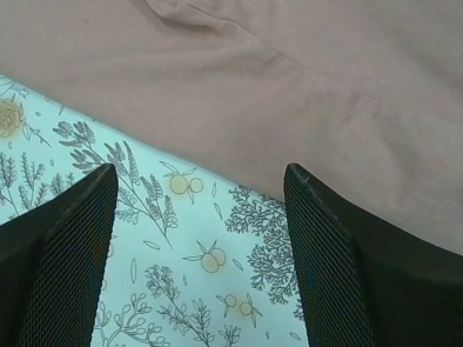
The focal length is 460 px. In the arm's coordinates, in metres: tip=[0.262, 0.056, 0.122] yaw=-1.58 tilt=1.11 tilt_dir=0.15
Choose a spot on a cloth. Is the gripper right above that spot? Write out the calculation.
Cloth: at (371, 28)
Where the gripper would land: (266, 192)
Gap right in the image ≈ 0.061 m
Gap up in the image ≈ 0.087 m
Image right, in the arm's axes = (cos(yaw), sin(yaw)) = (cos(-1.58), sin(-1.58)) = (-0.009, -1.000)
Image up, in the arm's axes = (-sin(yaw), cos(yaw)) = (1.000, -0.009)
Move = gap right * image right + gap up * image up = 0.061 * (-0.009, -1.000) + 0.087 * (1.000, -0.009) = (0.086, -0.062) m
Target = tip + move = (0.262, 0.056) + (0.086, -0.062) = (0.348, -0.006) m
Length of the move = sqrt(0.086^2 + (-0.062)^2) = 0.106 m
Lined up (within 0.02 m)? 0.106 >= 0.02, so no
